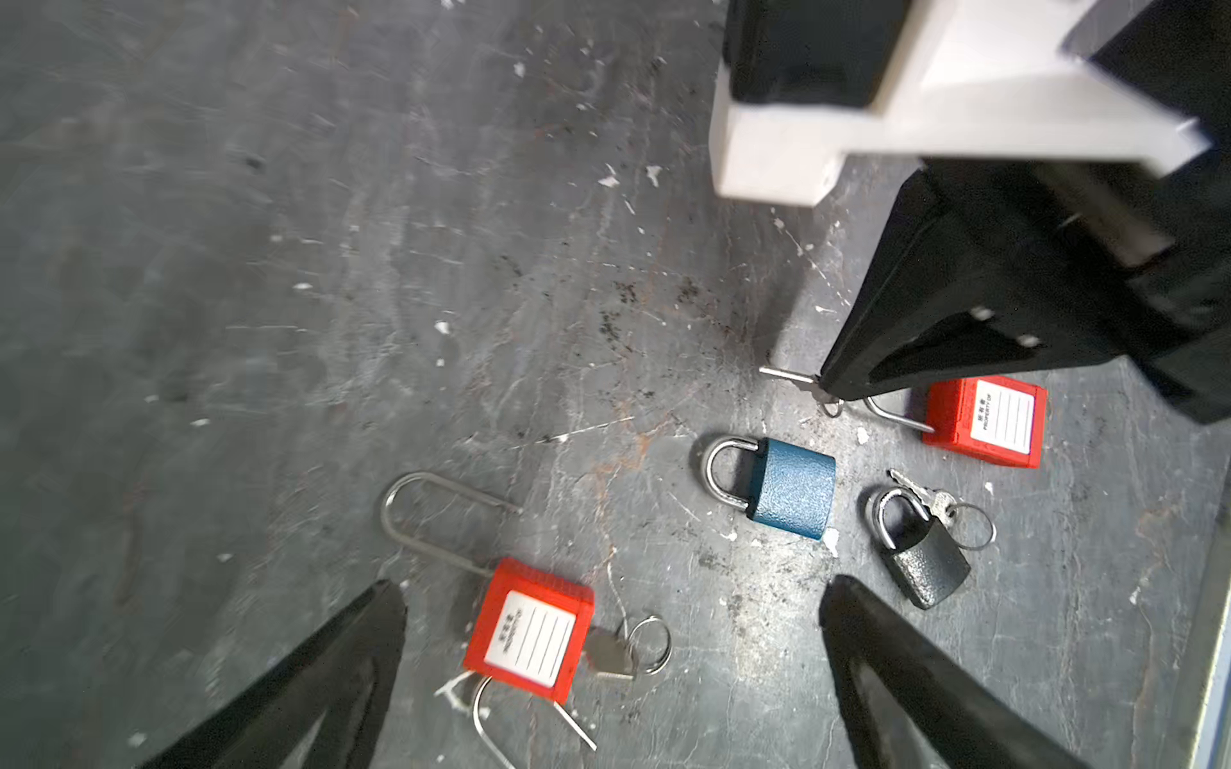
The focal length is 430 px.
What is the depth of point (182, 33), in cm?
22.2
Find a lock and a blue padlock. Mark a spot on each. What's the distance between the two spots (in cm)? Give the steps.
Lock: at (929, 567), depth ~ 20.3 cm
Blue padlock: at (788, 503), depth ~ 20.1 cm
Offset in the image plane ~ 7.4 cm
Depth offset = 20.3 - 20.1 = 0.2 cm
Straight-line distance = sqrt(offset in the image plane**2 + depth offset**2) = sqrt(7.4**2 + 0.2**2) = 7.4 cm
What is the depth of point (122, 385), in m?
0.198
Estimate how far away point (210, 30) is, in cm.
22.3
